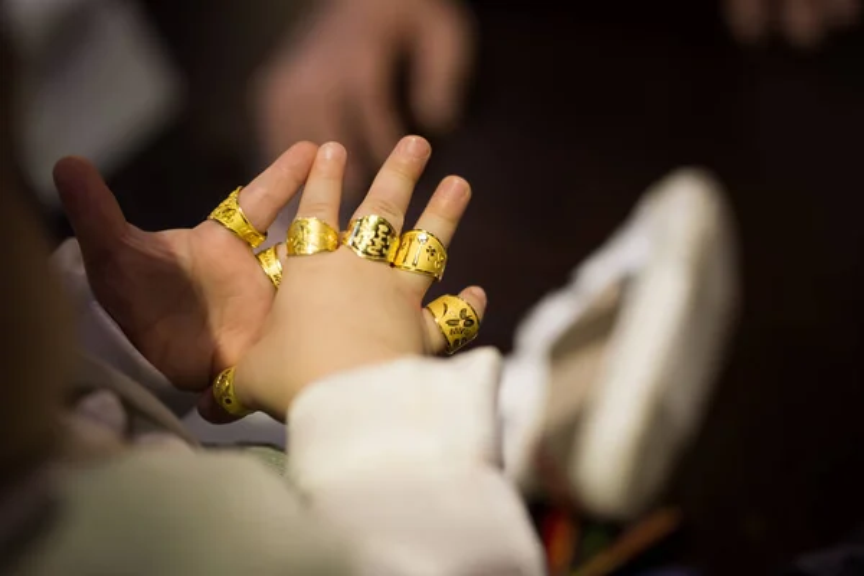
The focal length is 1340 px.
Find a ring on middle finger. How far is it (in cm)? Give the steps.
Location: (372, 238)
Edge pixels: (347, 229), (396, 248)
Span in the image = sqrt((396 - 347)^2 + (248 - 229)^2) = 53 px
Actual span ≈ 1.5 cm
Distance = focal length * actual span / span in the image = 1340 * 1.5 / 53 = 37.9 cm
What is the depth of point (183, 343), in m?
0.39
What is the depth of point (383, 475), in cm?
36.3
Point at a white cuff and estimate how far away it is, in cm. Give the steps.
Location: (396, 418)
Edge pixels: (288, 442), (496, 396)
Span in the image = sqrt((496 - 288)^2 + (442 - 396)^2) = 213 px
Actual span ≈ 5.9 cm
Distance = focal length * actual span / span in the image = 1340 * 5.9 / 213 = 37.1 cm
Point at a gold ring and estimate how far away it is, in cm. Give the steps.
Location: (236, 219)
Edge pixels: (222, 200), (259, 245)
Span in the image = sqrt((259 - 222)^2 + (245 - 200)^2) = 58 px
Actual span ≈ 1.7 cm
Distance = focal length * actual span / span in the image = 1340 * 1.7 / 58 = 39.3 cm
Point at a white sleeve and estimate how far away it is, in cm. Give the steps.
Location: (110, 333)
Edge pixels: (52, 255), (177, 414)
Span in the image = sqrt((177 - 52)^2 + (414 - 255)^2) = 202 px
Actual span ≈ 5.5 cm
Distance = focal length * actual span / span in the image = 1340 * 5.5 / 202 = 36.5 cm
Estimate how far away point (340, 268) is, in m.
0.39
